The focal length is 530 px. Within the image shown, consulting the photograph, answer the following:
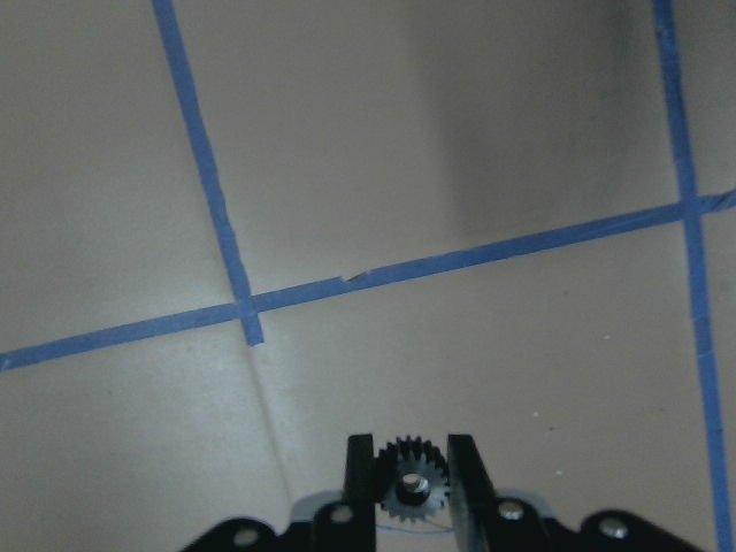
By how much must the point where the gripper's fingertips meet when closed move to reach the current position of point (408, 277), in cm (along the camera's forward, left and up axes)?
(13.1, -0.9, 5.7)

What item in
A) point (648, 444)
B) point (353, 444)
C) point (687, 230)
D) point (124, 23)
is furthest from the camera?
point (648, 444)

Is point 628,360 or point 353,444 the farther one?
point 628,360

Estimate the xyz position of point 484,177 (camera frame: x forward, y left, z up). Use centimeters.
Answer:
(28.2, -6.0, 5.2)

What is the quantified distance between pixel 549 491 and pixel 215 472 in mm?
197

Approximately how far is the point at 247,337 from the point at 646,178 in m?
0.23

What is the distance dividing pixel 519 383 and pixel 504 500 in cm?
19.7

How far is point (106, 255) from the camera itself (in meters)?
0.29

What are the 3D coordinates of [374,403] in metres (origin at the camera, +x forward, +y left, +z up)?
(0.305, -0.002, -0.072)

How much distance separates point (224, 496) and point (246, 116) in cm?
21.6

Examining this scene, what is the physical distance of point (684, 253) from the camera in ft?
0.96

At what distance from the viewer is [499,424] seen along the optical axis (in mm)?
309

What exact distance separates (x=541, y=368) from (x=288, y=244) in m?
0.16

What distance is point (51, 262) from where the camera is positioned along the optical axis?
286mm

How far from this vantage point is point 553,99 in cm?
27.5

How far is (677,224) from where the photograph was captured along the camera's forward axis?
0.29 m

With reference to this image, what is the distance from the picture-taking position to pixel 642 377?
12.00 inches

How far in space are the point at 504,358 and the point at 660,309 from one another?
0.297 feet

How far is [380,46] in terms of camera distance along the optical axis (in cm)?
26.9

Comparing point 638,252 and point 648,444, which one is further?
point 648,444

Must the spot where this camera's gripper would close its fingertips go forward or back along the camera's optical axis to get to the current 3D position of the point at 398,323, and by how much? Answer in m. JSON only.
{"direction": "forward", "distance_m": 0.136}

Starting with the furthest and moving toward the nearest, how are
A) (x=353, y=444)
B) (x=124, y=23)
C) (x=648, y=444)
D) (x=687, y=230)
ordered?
(x=648, y=444)
(x=687, y=230)
(x=124, y=23)
(x=353, y=444)

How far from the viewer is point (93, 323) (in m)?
0.29

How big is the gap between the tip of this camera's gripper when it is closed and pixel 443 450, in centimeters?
15.9

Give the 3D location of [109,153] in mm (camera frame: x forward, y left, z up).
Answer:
(276, 135, 63)

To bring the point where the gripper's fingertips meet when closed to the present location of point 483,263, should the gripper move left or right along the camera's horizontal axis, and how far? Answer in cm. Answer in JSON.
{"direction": "right", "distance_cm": 5.0}

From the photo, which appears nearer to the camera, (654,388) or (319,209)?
(319,209)
